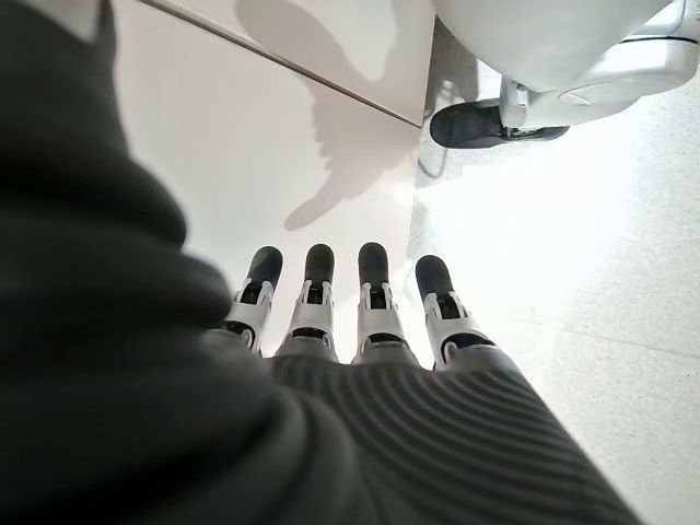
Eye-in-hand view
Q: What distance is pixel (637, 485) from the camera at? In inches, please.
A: 20.8 inches
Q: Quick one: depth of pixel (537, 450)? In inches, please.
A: 2.1 inches
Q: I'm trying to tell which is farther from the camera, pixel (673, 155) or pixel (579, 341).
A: Pixel (579, 341)
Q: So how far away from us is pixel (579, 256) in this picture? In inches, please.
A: 19.7 inches
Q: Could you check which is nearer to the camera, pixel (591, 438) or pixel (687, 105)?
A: Pixel (687, 105)
